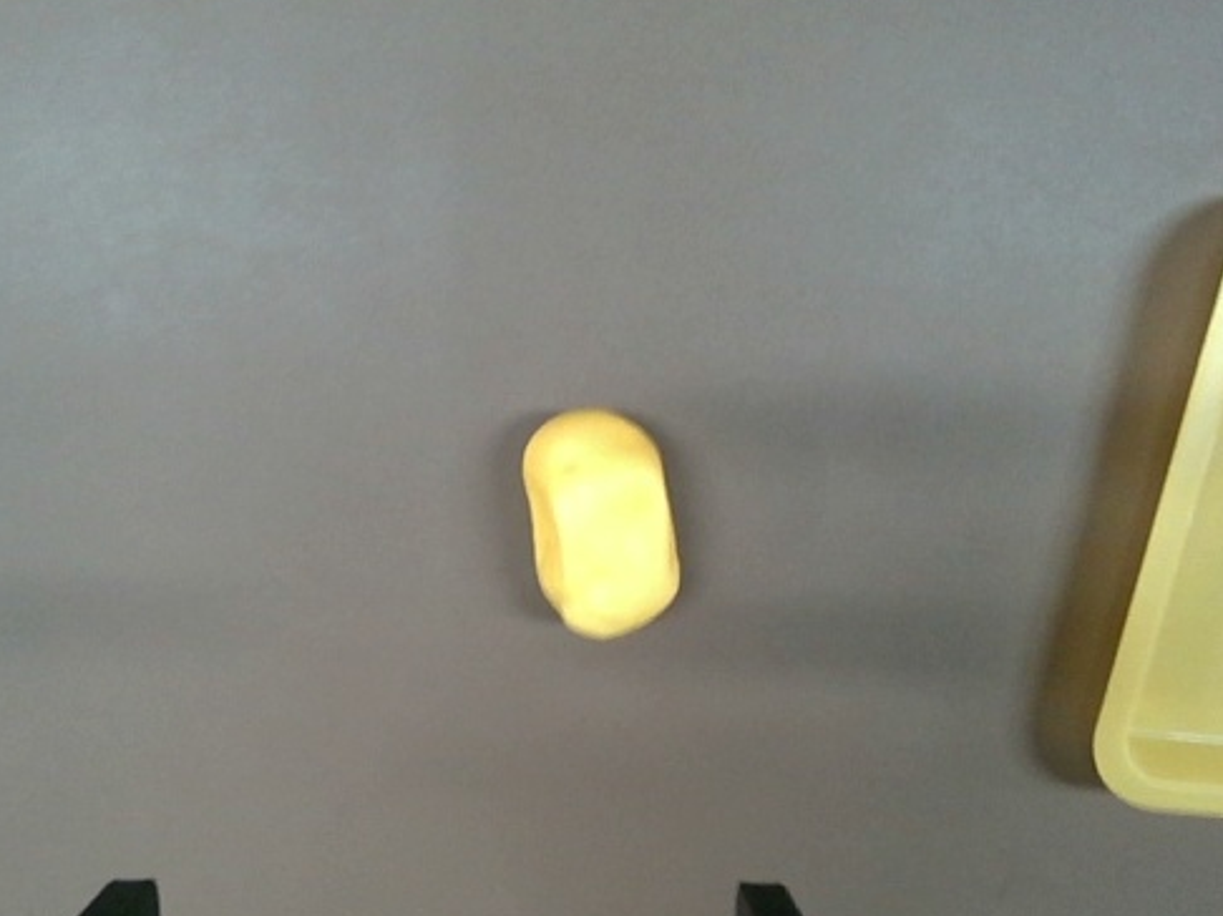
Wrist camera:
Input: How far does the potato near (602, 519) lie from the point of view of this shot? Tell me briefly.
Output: The potato near (602, 519) is at a depth of 37.8 cm.
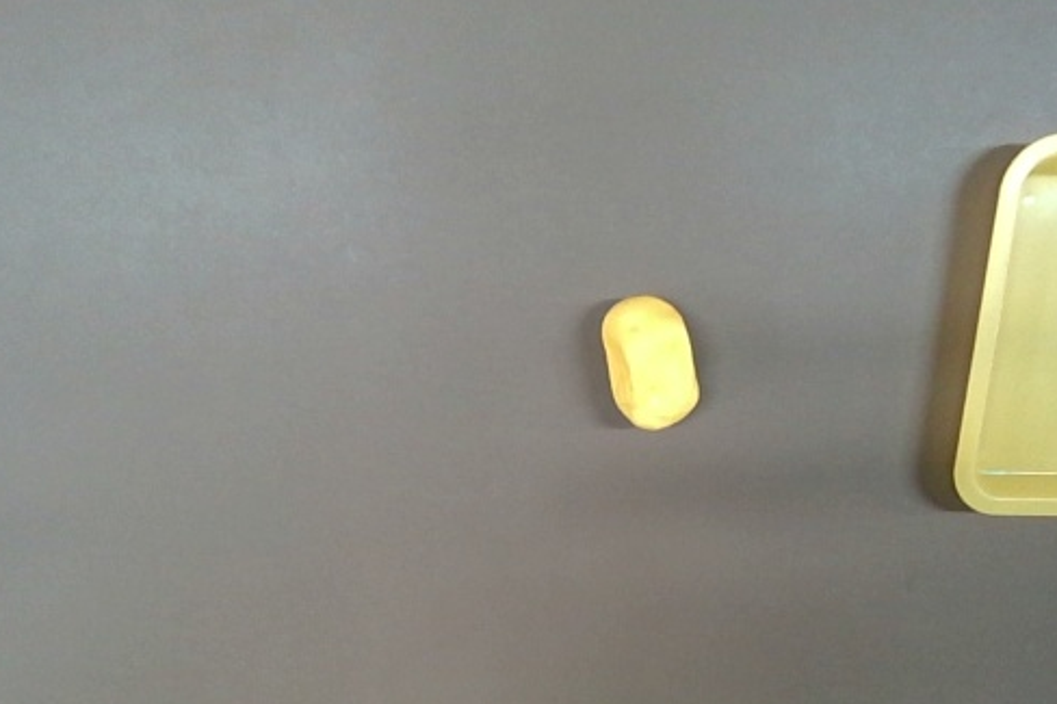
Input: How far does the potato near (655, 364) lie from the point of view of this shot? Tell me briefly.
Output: The potato near (655, 364) is at a depth of 56.3 cm.
